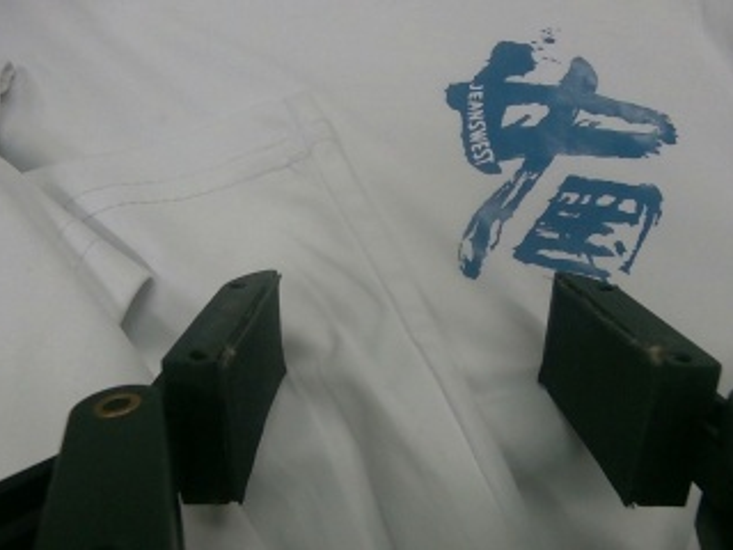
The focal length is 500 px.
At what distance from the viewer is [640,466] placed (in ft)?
0.222

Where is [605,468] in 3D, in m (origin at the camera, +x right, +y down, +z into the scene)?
(0.037, 0.030, 0.075)

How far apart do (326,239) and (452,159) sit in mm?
44

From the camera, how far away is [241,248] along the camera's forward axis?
13.1cm

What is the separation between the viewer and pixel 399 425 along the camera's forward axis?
11.0 centimetres

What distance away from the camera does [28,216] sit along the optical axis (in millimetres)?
131

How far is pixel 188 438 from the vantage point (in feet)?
0.216

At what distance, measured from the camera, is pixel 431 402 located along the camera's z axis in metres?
0.112

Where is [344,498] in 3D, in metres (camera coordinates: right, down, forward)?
(-0.005, 0.048, 0.106)

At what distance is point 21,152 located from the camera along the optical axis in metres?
0.145

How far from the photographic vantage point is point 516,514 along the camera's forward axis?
10.4 centimetres

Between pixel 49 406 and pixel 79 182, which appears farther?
pixel 79 182

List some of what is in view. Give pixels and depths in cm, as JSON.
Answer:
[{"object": "folded-in sleeve", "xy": [113, 207], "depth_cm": 13.5}, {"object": "cloth", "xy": [365, 150], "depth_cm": 14.4}]

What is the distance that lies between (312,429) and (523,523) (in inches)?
1.92

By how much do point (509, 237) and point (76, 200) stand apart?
11.8cm

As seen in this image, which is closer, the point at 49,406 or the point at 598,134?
the point at 49,406

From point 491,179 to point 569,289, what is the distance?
60 mm

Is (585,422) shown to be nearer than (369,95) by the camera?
Yes
